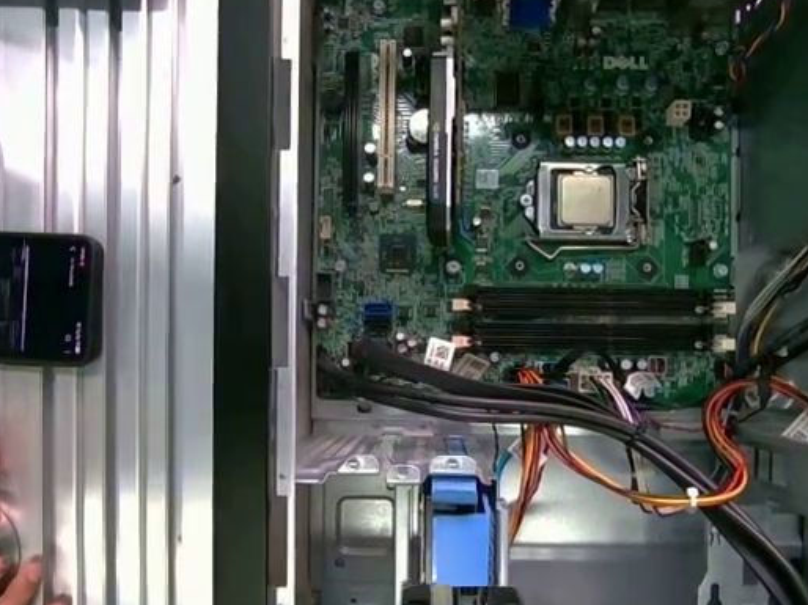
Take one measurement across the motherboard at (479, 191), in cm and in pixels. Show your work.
Physical size ≈ 24.2 cm
Opposite edges: (318, 188), (731, 198)
Apparent size = √((731 - 318)² + (198 - 188)²) = 413 px
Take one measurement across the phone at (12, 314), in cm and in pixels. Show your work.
Physical size ≈ 7.8 cm
Opposite edges: (12, 233), (12, 362)
Apparent size = 362 - 233 = 129 px
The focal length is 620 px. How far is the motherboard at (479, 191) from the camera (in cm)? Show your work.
Depth = focal length · physical size / apparent size = 620 · 24.2 / 413 = 36.3 cm
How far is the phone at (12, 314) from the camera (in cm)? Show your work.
Depth = focal length · physical size / apparent size = 620 · 7.8 / 129 = 37.5 cm
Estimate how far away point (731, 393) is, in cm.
34.4
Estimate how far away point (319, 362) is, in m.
0.343
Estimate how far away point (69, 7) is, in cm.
38.3
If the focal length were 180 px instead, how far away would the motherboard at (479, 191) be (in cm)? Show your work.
Depth = focal length · physical size / apparent size = 180 · 24.2 / 413 = 10.5 cm
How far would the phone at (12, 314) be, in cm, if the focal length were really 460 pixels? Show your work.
Depth = focal length · physical size / apparent size = 460 · 7.8 / 129 = 27.8 cm
